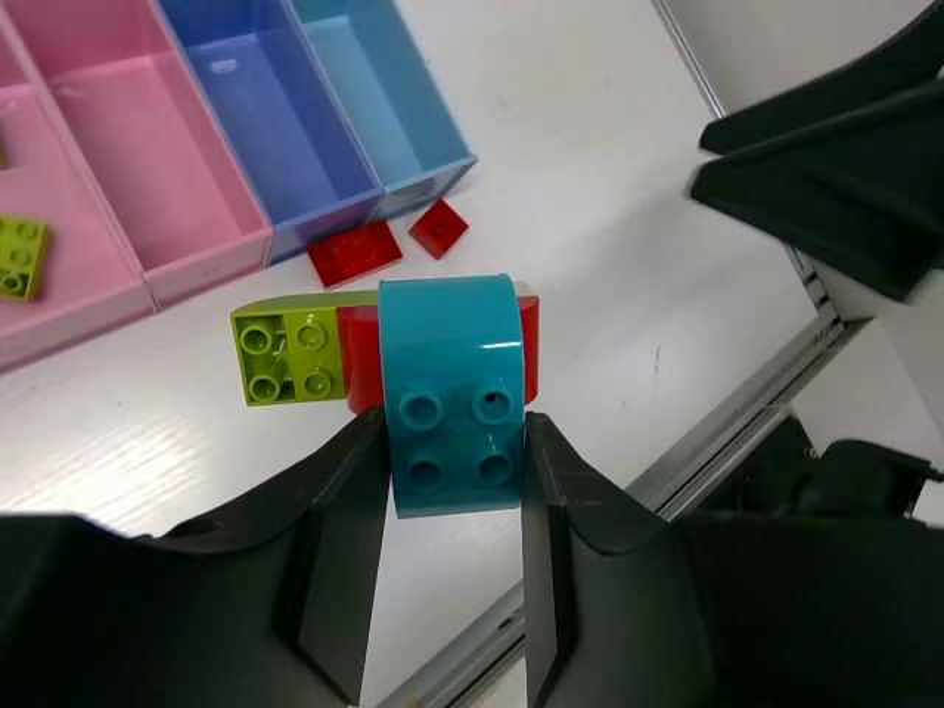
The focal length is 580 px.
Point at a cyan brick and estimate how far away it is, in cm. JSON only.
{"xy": [450, 370], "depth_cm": 13.0}
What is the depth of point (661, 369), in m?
0.530
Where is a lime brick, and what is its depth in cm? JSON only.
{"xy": [283, 356], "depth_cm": 16.5}
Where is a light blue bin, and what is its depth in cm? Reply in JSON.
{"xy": [370, 75], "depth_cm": 45.1}
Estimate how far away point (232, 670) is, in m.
0.061
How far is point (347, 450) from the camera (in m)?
0.112
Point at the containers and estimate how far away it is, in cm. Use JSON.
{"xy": [208, 272], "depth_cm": 34.7}
